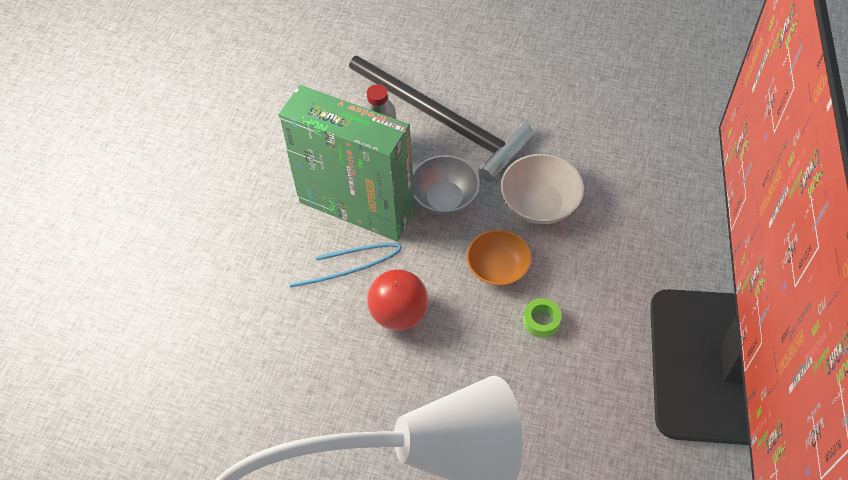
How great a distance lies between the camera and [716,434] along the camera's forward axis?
1.234 metres

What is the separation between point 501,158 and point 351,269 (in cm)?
28.7

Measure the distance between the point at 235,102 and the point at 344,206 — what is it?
30.8 centimetres

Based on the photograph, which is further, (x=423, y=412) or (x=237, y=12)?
(x=237, y=12)

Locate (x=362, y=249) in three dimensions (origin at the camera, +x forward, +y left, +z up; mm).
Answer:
(1406, 90, -14)

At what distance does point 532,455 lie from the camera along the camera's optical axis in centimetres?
123.5

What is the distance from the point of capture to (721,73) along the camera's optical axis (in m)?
1.577

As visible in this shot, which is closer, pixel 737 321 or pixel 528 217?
pixel 737 321

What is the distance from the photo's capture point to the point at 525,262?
137.3cm

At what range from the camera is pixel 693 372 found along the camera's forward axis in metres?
1.281

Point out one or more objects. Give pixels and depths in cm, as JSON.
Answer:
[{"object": "box", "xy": [349, 161], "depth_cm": 129.9}, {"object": "monitor", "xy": [771, 267], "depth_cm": 105.5}]

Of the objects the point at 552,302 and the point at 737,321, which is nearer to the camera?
the point at 737,321

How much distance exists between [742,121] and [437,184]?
45.9 centimetres

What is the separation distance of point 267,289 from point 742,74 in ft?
2.316

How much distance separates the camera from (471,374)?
1299mm

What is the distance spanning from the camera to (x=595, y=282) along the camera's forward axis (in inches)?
53.97

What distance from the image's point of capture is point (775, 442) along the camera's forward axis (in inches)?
39.44

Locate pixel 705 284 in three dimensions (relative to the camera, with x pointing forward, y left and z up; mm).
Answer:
(1364, -398, -63)
